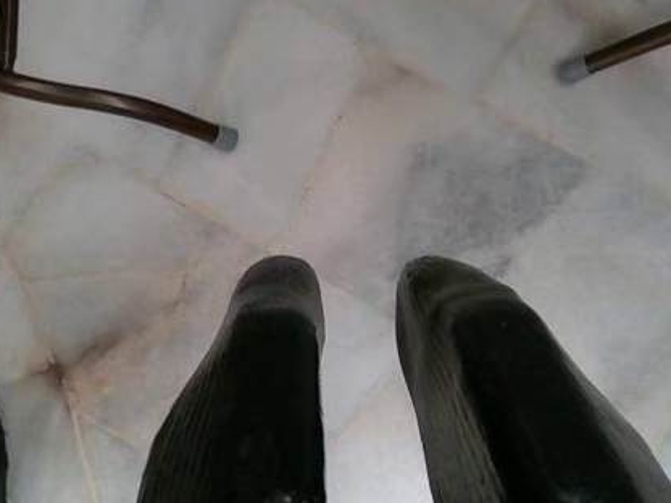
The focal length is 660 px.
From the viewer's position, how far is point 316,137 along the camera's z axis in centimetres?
71.3

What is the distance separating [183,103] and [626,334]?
523 millimetres

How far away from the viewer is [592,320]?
2.276 feet

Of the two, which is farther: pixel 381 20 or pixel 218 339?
pixel 381 20

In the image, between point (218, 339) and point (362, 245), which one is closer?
point (218, 339)

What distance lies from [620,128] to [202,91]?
0.455m

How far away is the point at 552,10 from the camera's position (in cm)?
76.3

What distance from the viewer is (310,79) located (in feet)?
2.385

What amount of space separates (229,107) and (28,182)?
0.237 m

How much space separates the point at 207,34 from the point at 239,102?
0.093 m

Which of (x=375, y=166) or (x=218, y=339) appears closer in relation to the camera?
(x=218, y=339)

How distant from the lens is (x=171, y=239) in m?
0.680

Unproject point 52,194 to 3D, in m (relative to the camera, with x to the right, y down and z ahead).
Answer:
(-0.307, -0.062, 0.683)

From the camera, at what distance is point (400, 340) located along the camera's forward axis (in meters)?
0.103

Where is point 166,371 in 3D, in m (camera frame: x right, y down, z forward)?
(-0.170, 0.122, 0.651)

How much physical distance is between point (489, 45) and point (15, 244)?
56.5cm

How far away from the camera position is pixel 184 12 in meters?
0.737

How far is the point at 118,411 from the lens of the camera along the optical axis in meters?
0.641

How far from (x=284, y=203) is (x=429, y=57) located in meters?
0.234

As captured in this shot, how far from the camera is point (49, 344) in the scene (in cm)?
65.0

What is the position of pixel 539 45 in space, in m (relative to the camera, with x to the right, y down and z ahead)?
(0.226, -0.229, 0.752)
